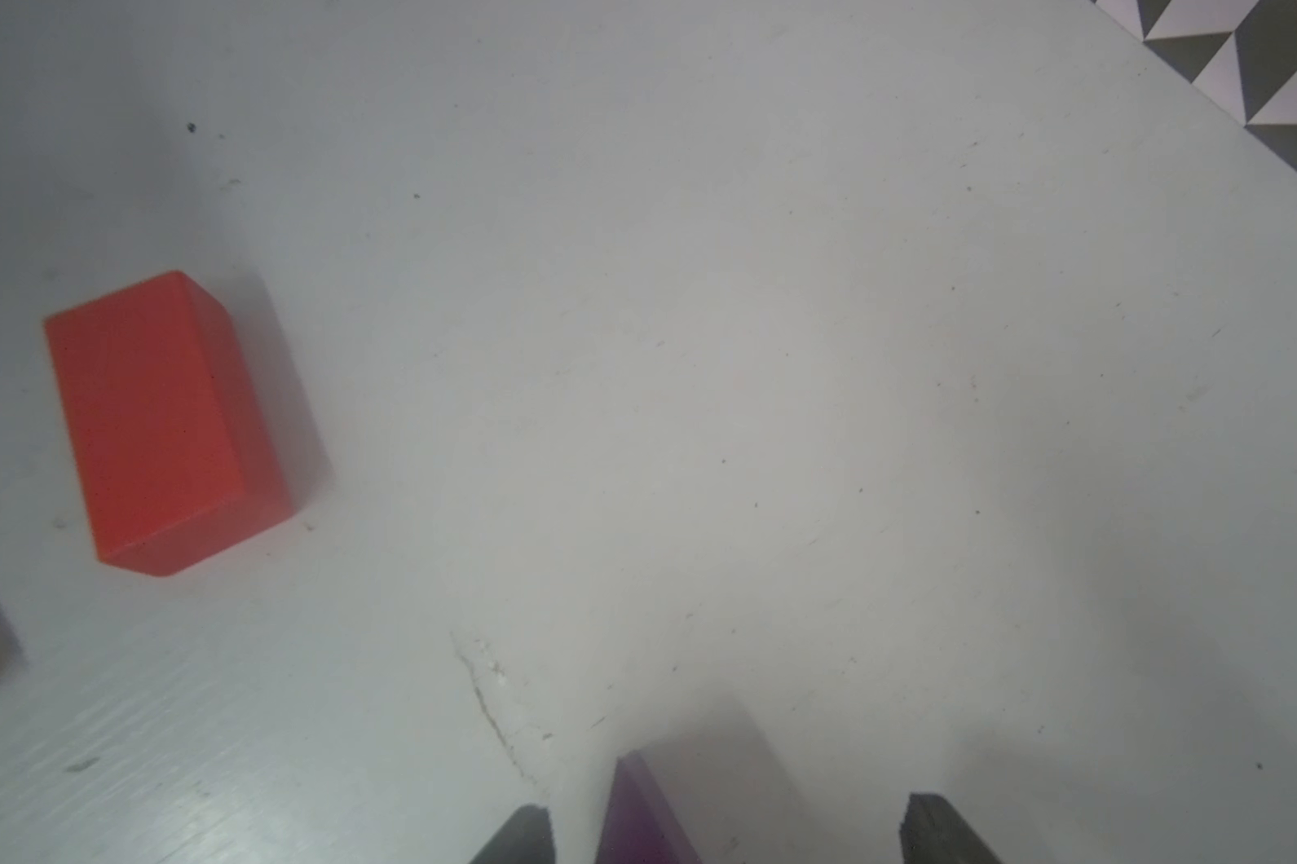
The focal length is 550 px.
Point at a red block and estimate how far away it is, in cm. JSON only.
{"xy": [174, 451], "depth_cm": 11.2}
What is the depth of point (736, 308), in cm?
15.5
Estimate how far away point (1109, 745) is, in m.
0.123
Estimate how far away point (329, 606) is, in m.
0.120
